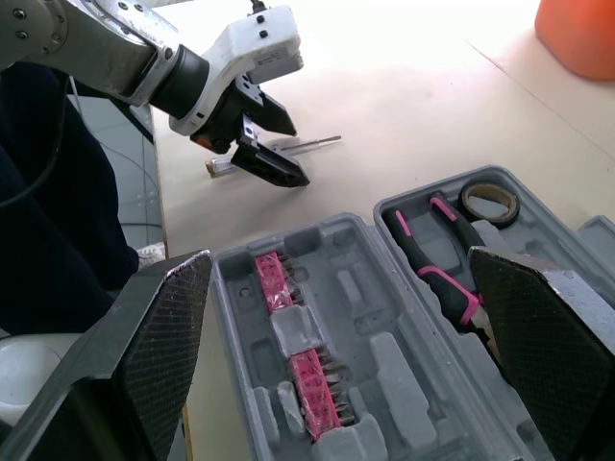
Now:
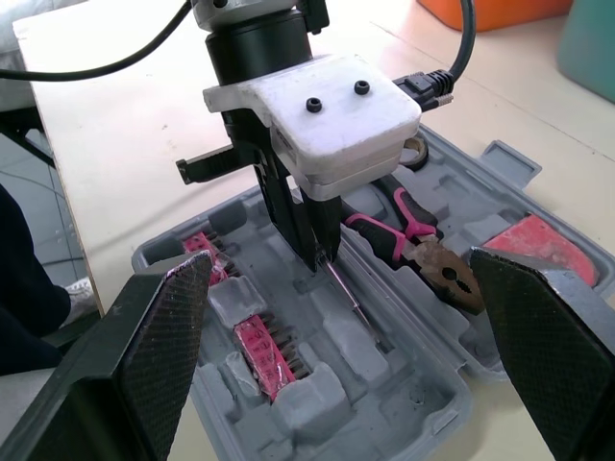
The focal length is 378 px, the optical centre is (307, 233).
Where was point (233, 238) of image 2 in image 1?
[303, 263]
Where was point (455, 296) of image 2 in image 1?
hidden
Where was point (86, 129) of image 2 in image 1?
hidden
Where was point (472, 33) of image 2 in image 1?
moved
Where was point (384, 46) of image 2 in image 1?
[490, 82]
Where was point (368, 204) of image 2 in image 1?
[445, 256]
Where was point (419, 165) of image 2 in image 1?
[506, 224]
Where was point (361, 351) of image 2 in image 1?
[411, 413]
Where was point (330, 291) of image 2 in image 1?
[389, 341]
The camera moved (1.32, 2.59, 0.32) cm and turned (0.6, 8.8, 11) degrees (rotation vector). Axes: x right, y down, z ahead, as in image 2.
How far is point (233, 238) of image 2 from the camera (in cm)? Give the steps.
Match in image 1: (303, 263)
Lens distortion: small
Corrected for the turn = (303, 263) rotated by (-0.6, -8.8, -11) degrees = (251, 273)
Disparity in y = 273 - 238 = 35 px
Pixels from centre = 273 - 233 = 40 px
Depth = (focal length · move down - pixels from centre · move ahead) / disparity = (378 · 2.59 - 40 · 0.32) / 35 = (979.02 - 12.8) / 35 = 966.22 / 35 = 27.6 cm
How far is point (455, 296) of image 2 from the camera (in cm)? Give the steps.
Match in image 1: hidden, so can't triangulate
Depth ≈ 22.1 cm
